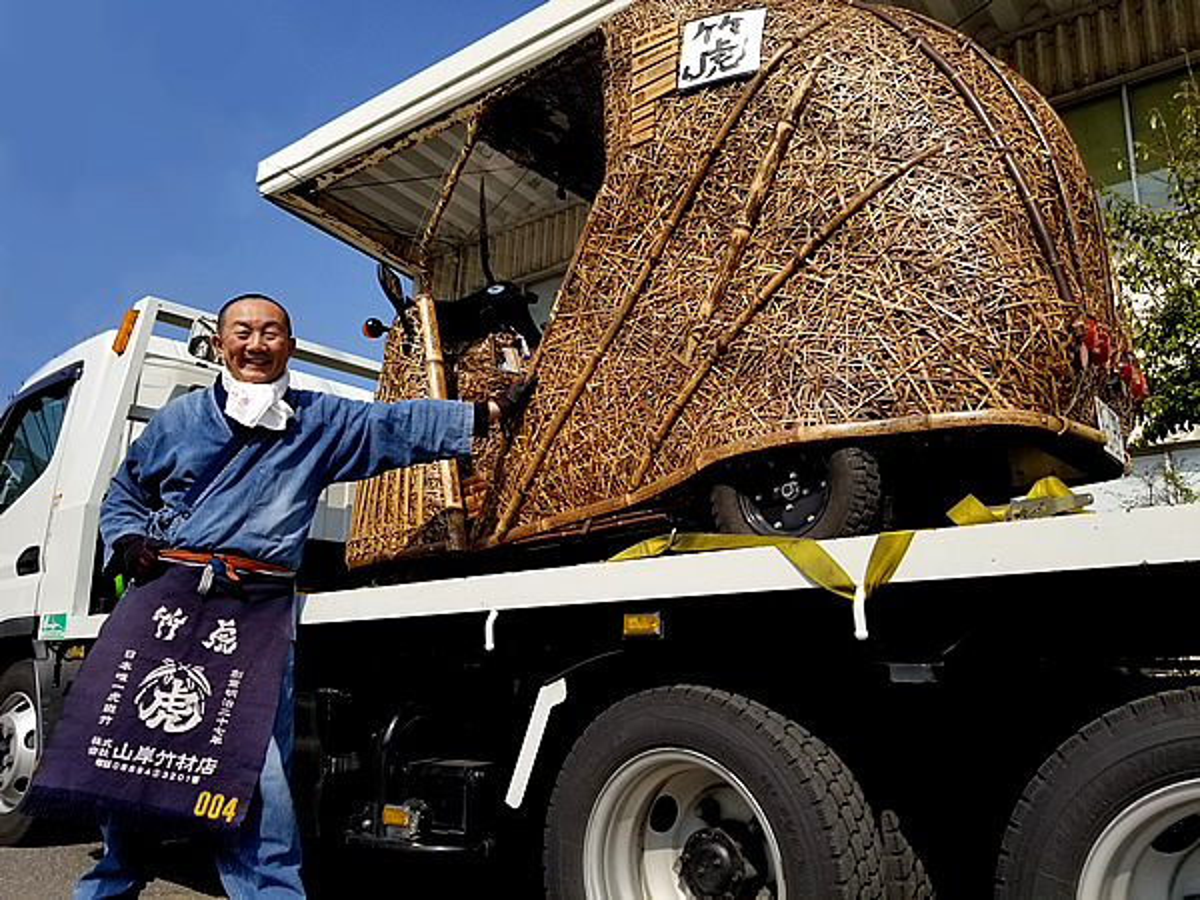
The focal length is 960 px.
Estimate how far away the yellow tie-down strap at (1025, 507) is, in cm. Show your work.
Endpoints: (946, 515), (1090, 495)
Real size ≈ 39.4 cm
Apparent size = √((1090 - 946)² + (515 - 495)²) = 145 px
Distance from the camera = focal length · real size / apparent size = 960 · 39.4 / 145 = 260.9 cm
